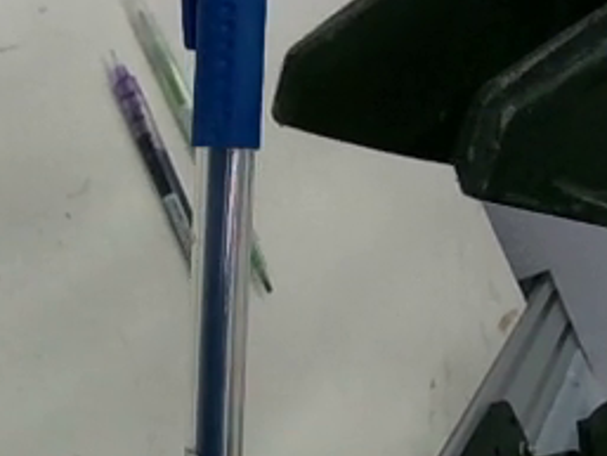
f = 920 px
* **Distance (the purple pen at x=152, y=159, the spot at pixel x=544, y=268):** 46.4 centimetres.
* **Distance (the blue grip sleeve at x=230, y=41, the spot at pixel x=381, y=445):** 37.7 centimetres.
* **Distance (the green pen at x=152, y=41, the spot at pixel x=237, y=50):** 31.6 centimetres.
* **Distance (the spot at pixel x=336, y=284, the spot at pixel x=601, y=327):** 36.4 centimetres.
